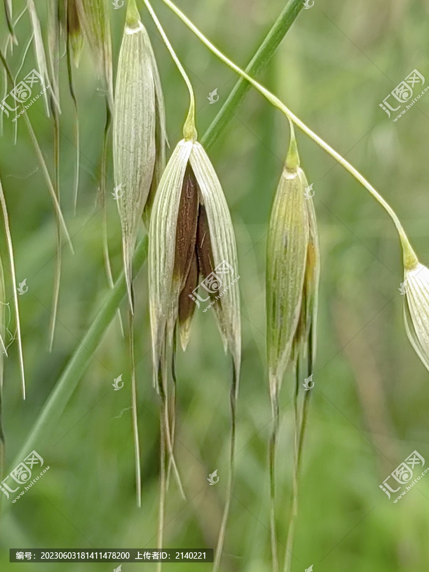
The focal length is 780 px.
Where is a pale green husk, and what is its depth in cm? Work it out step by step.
Position in the image: (133, 131)
Edges: (131, 304), (136, 14)
Span in pixels = √((136 − 131)² + (304 − 14)²) = 290 px
Physical span ≈ 2.3 cm
Distance from the camera = focal length × physical span / span in pixels = 780 × 2.3 / 290 = 6.2 cm
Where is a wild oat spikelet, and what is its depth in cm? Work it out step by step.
Position in the image: (291, 272)
Edges: (274, 401), (293, 135)
Span in pixels = √((293 − 274)² + (401 − 135)²) = 267 px
Physical span ≈ 2.2 cm
Distance from the camera = focal length × physical span / span in pixels = 780 × 2.2 / 267 = 6.4 cm
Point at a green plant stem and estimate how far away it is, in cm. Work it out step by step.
Position in the image: (77, 362)
Edges: (9, 503), (146, 236)
Span in pixels = √((146 − 9)² + (503 − 236)²) = 300 px
Physical span ≈ 2.8 cm
Distance from the camera = focal length × physical span / span in pixels = 780 × 2.8 / 300 = 7.3 cm
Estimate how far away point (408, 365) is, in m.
0.080
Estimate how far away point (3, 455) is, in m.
0.078
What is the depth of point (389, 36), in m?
0.077
